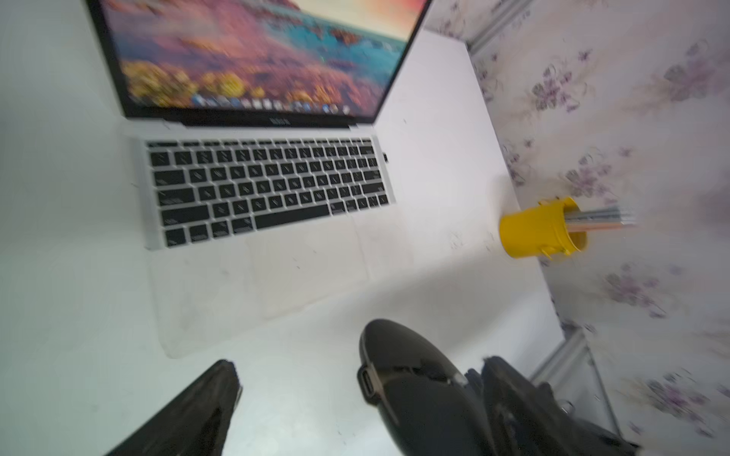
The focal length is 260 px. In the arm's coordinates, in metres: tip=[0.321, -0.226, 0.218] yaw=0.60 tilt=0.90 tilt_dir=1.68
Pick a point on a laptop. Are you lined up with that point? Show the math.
Laptop: pixel (252, 86)
Spot straight below the gripper: (257, 330)
Offset right in the picture: about -0.040 m
Offset up in the picture: about 0.228 m
Picture right, in the arm's axes = (cos(yaw), sin(yaw)) = (cos(0.60), sin(0.60)) = (0.825, 0.565)
Picture up, in the arm's axes = (-sin(yaw), cos(yaw)) = (-0.565, 0.825)
Move = offset right * picture right + offset up * picture up = -0.040 * (0.825, 0.565) + 0.228 * (-0.565, 0.825) = (-0.162, 0.165) m
Target = tip + move = (0.321, -0.226) + (-0.162, 0.165) = (0.159, -0.061) m
Distance to move = sqrt((-0.162)^2 + 0.165^2) = 0.231 m
Lined up (within 0.02 m)? 0.231 >= 0.02, so no
